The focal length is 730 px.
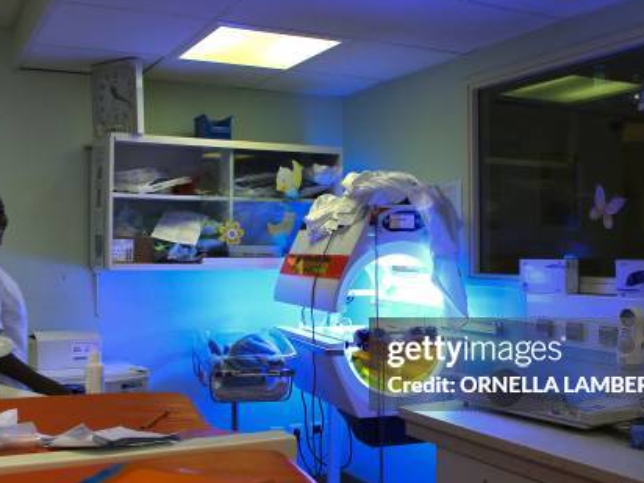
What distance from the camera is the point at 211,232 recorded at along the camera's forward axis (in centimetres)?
377

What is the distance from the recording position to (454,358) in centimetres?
288

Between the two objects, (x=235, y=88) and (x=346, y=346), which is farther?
(x=235, y=88)

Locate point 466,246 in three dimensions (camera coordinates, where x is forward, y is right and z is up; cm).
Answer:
(345, 67, -2)

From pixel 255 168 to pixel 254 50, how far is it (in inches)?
30.4

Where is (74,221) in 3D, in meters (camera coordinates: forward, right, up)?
(3.71, -1.27, 0.10)

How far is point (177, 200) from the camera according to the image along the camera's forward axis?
3.85 m

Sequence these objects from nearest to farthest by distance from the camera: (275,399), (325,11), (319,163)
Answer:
(325,11)
(275,399)
(319,163)

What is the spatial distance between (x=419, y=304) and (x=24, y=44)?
2.16 meters

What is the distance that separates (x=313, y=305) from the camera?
3208 millimetres

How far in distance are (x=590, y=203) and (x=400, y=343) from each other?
3.04 feet

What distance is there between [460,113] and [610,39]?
835 mm

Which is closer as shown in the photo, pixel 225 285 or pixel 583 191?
pixel 583 191

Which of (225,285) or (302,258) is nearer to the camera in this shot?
(302,258)

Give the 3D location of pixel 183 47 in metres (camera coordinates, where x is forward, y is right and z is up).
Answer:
(3.30, -0.62, 0.87)

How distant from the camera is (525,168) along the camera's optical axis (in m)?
3.25

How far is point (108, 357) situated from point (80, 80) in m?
1.43

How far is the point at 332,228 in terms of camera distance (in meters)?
3.32

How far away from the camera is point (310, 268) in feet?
11.0

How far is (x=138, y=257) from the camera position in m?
3.54

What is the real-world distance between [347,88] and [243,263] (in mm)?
1195

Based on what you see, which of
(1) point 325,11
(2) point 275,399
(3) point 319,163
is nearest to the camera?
(1) point 325,11

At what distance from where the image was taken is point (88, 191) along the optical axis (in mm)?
3735
